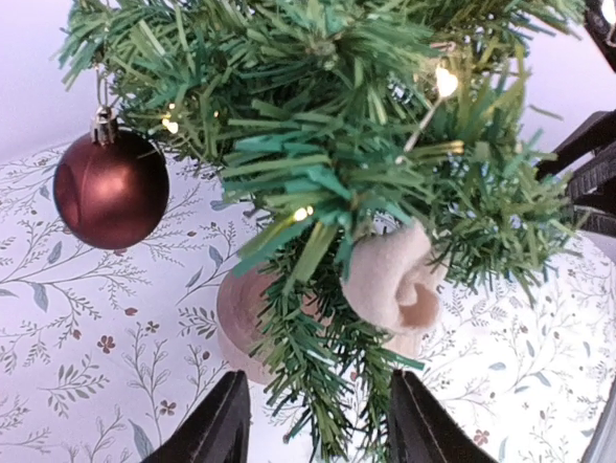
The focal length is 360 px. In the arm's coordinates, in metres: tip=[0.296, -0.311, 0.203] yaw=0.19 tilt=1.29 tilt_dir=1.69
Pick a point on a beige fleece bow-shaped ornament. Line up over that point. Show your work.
Beige fleece bow-shaped ornament: at (390, 285)
Where the gripper would land: (261, 462)
Gap right in the image ≈ 0.021 m
Gap up in the image ≈ 0.032 m
Image right, in the arm's axes = (cos(yaw), sin(yaw)) = (cos(0.19), sin(0.19)) = (0.982, 0.189)
Image up, in the arm's axes = (-sin(yaw), cos(yaw)) = (-0.189, 0.982)
Move = gap right × image right + gap up × image up = 0.021 × (0.982, 0.189) + 0.032 × (-0.189, 0.982) = (0.015, 0.035) m
Target = tip + move = (0.296, -0.311) + (0.015, 0.035) = (0.311, -0.276) m
Length of the move = √(0.015² + 0.035²) = 0.038 m
Lined up to begin with (within 0.02 m)? 0.038 ≥ 0.02, so no
